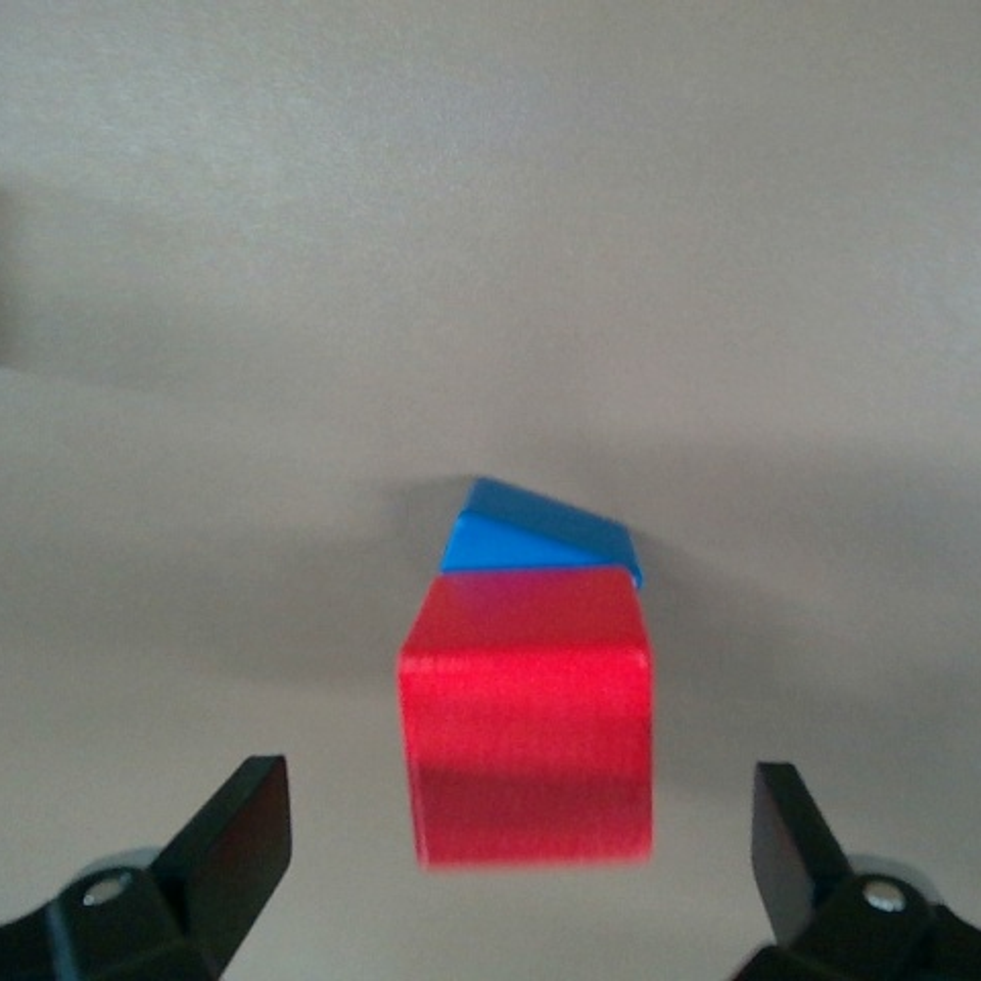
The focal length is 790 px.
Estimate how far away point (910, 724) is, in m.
0.262
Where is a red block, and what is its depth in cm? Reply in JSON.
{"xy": [524, 665], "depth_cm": 15.1}
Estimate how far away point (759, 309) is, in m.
0.232
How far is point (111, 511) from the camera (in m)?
0.244
